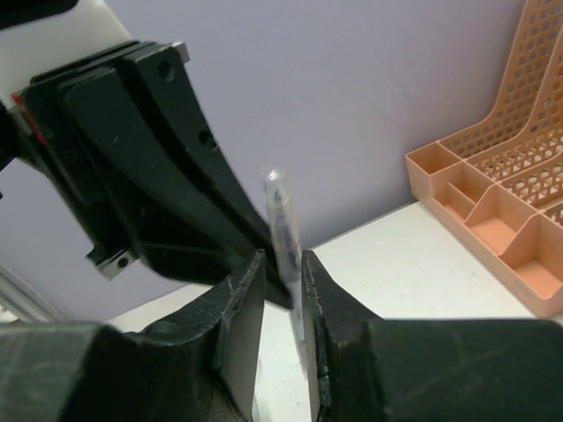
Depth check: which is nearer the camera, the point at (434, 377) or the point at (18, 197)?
The point at (434, 377).

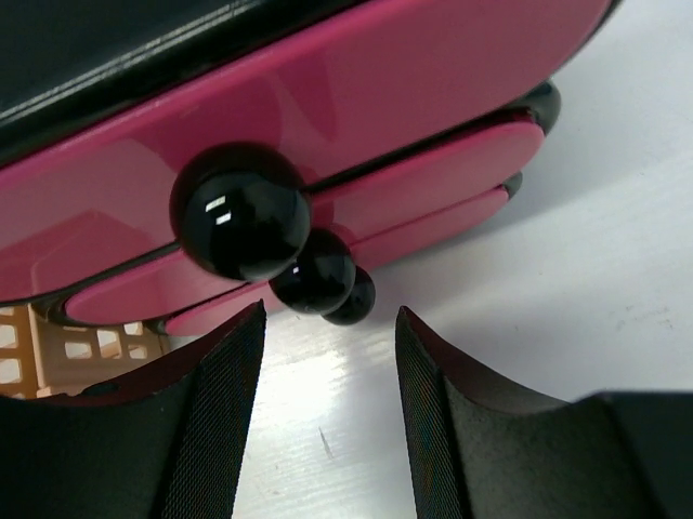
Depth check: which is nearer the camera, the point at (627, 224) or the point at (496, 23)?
The point at (496, 23).

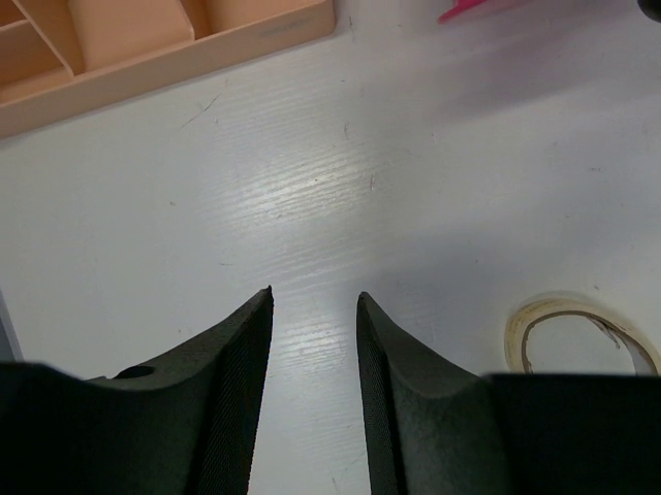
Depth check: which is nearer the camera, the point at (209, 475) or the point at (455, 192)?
The point at (209, 475).

